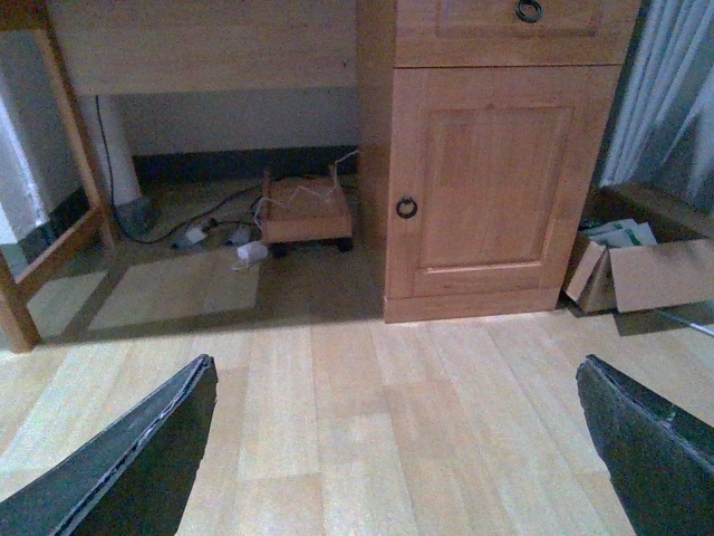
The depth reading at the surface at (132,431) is 0.074 m.
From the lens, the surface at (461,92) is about 0.791 m away.
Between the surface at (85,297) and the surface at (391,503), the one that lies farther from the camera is the surface at (85,297).
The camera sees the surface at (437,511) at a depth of 0.625 m.
